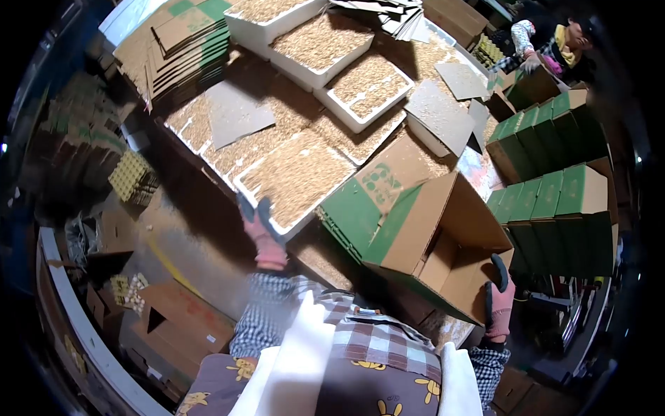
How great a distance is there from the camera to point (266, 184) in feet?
1.493

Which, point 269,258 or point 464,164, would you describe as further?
point 464,164

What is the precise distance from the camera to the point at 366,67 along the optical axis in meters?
0.501

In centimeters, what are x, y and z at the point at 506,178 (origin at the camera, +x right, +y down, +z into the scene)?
(71.3, -11.8, 66.4)

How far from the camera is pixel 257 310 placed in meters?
0.351

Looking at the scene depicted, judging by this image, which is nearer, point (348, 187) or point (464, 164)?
point (348, 187)

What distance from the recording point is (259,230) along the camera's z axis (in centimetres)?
40.1

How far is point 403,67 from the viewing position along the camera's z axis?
592 mm

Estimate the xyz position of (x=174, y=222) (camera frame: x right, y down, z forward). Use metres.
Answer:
(-1.076, 0.098, 1.180)

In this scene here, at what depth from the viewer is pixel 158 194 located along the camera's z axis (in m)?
1.190

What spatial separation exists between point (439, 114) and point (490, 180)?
0.356 m

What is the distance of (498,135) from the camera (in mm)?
623

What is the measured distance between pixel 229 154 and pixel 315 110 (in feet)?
0.857

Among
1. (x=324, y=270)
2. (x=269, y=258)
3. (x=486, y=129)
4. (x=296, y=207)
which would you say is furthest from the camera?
(x=486, y=129)

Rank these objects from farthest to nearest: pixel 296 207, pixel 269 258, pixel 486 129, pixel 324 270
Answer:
1. pixel 486 129
2. pixel 324 270
3. pixel 296 207
4. pixel 269 258

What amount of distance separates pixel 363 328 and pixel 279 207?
28.6 cm

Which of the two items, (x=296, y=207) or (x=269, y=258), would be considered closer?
(x=269, y=258)

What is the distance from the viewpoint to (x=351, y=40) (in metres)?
0.427

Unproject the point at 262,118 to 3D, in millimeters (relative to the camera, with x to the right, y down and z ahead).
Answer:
(-188, -242, 526)

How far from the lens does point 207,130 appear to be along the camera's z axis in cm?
51.4

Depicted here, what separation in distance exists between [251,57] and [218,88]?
0.514 feet

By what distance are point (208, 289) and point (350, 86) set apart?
1.322 meters

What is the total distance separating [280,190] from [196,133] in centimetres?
33.9
